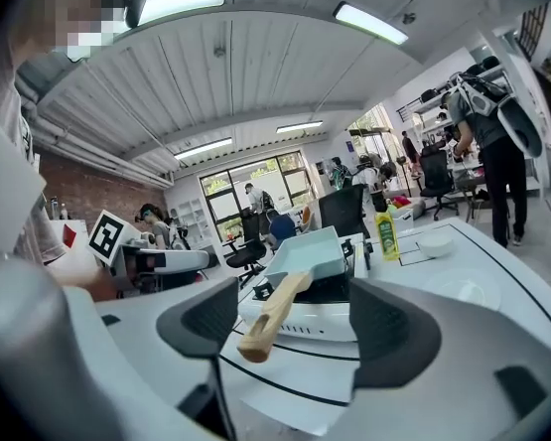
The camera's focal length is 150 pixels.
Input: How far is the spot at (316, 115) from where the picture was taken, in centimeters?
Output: 304.2 cm
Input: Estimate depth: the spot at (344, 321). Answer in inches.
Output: 7.4 in
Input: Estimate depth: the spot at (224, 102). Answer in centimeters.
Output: 197.1 cm
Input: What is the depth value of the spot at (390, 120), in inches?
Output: 163.8 in
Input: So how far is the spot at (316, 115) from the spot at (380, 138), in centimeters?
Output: 303.7 cm
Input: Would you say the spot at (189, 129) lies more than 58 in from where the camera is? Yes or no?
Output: Yes
